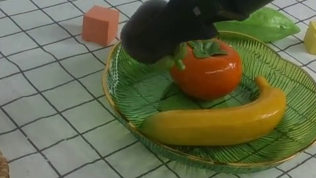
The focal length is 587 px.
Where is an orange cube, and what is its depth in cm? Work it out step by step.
Position in the image: (99, 25)
Endpoints: (95, 43), (104, 6)
Size in the image = sqrt((104 - 95)**2 + (43 - 6)**2) = 38 px
Real size ~ 4.8 cm
Depth = focal length * real size / size in the image = 587 * 4.8 / 38 = 74.1 cm
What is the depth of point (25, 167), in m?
0.56
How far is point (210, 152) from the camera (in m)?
0.61
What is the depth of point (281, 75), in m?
0.71
